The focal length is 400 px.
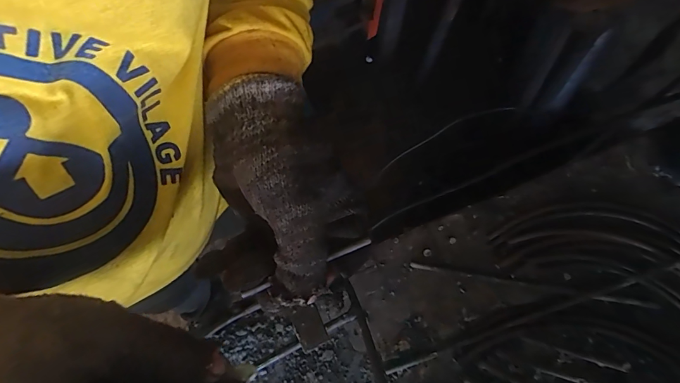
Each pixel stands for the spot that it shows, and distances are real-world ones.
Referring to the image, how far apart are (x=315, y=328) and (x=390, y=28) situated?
105.8cm

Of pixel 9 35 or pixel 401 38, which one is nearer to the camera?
pixel 9 35

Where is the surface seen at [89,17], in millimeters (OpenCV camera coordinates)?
(-104, -72, 165)

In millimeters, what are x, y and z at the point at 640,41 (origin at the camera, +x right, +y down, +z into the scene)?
(658, -328, 871)

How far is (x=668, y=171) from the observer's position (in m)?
0.337

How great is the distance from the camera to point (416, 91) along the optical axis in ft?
3.953

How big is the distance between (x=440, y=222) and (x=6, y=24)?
0.951 ft

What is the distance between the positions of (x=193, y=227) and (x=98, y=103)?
0.123m

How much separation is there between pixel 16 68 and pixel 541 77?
3.558ft

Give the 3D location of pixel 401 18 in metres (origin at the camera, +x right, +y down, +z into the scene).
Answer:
(0.171, -0.477, 1.099)

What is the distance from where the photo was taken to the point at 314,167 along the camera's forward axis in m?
0.235

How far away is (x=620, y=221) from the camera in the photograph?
1.089ft

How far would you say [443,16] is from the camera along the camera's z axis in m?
0.998

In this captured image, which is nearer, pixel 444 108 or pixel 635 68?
pixel 635 68

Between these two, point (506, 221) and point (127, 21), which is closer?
point (127, 21)

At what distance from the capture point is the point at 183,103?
0.798 feet

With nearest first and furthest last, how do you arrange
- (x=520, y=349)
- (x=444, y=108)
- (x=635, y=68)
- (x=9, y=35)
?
(x=9, y=35) < (x=520, y=349) < (x=635, y=68) < (x=444, y=108)

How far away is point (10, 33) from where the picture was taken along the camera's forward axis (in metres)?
0.156

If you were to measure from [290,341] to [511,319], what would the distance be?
0.575 feet

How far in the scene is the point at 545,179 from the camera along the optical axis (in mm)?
344

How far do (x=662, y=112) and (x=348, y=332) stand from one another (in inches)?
39.34

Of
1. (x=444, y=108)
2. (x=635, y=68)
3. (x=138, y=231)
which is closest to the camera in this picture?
(x=138, y=231)

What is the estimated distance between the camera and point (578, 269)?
1.059 ft
